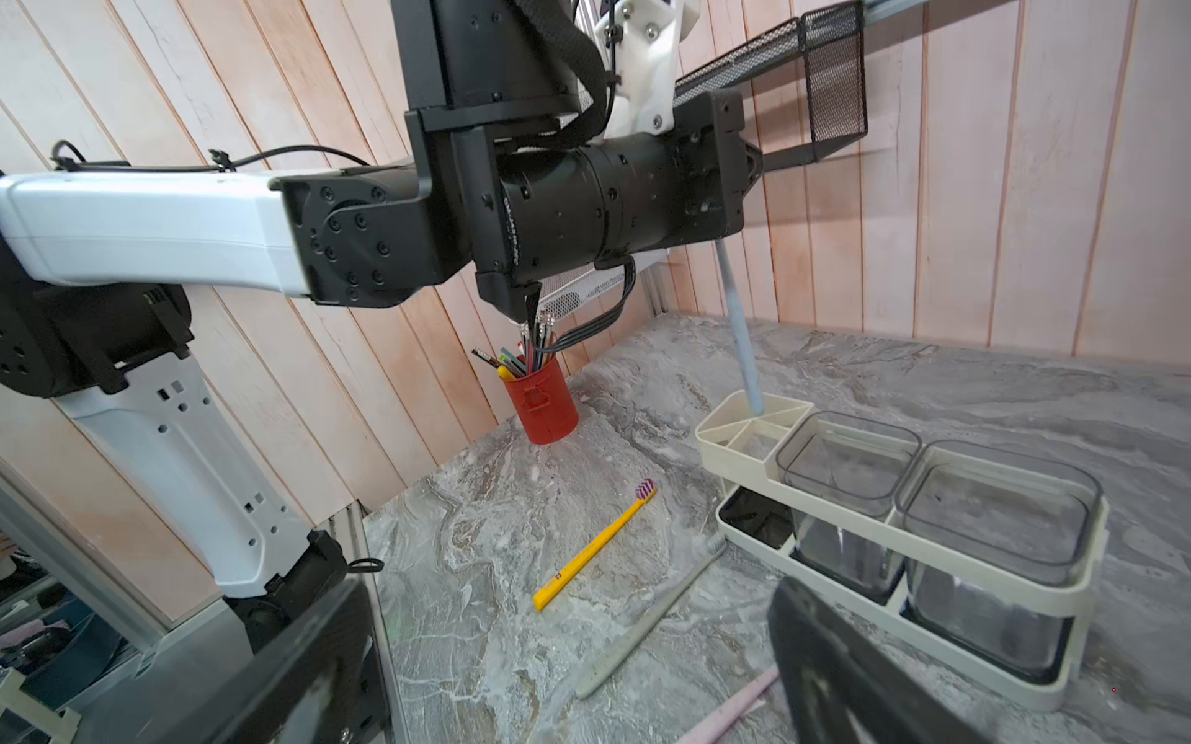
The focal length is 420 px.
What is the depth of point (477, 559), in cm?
51.1
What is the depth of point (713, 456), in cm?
36.5
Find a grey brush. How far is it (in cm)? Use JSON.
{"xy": [602, 668], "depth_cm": 34.5}
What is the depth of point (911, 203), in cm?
52.9
